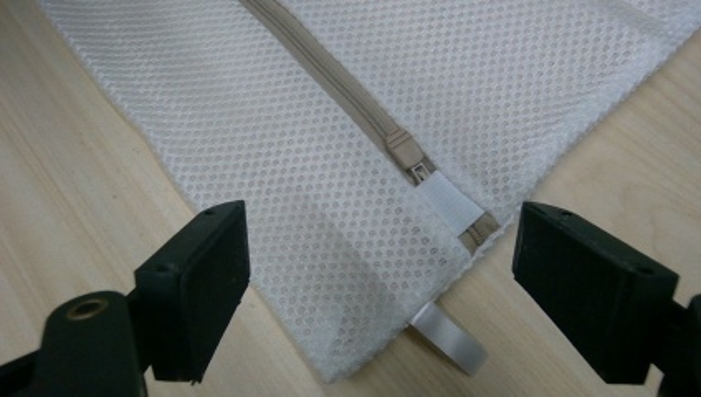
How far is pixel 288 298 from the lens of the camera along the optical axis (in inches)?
5.50

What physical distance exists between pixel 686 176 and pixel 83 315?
19.9 cm

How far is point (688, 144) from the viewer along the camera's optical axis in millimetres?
145

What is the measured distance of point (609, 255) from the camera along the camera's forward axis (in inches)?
2.59

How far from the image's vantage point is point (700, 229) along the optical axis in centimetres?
13.8

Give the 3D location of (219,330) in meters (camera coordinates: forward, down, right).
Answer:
(0.078, 0.029, -0.029)

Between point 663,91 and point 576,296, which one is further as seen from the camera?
point 663,91

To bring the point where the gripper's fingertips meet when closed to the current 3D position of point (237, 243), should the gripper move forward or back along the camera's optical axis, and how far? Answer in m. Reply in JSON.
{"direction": "back", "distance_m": 0.025}

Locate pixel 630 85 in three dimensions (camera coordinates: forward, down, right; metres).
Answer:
(0.150, -0.048, 0.118)

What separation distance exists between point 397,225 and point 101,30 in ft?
0.549

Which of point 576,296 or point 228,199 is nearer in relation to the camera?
point 576,296

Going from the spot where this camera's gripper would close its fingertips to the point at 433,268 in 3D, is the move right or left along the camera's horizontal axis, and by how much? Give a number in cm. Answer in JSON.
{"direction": "right", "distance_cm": 2.4}

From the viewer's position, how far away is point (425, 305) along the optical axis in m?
0.136

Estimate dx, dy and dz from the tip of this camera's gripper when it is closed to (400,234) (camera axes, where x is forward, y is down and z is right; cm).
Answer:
(3.0, 0.8, 1.1)

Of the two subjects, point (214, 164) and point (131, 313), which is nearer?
point (131, 313)

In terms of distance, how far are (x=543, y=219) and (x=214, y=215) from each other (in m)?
0.076

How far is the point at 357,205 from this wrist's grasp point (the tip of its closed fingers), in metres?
0.035

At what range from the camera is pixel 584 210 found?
0.464 feet

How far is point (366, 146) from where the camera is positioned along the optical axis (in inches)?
5.95

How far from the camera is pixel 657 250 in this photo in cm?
13.7

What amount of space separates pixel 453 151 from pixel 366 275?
0.062 m

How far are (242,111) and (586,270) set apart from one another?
13.8 centimetres

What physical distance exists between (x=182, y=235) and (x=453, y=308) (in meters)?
0.102

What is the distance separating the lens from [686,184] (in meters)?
0.142

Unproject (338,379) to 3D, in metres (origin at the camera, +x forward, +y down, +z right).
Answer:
(0.132, 0.067, -0.004)
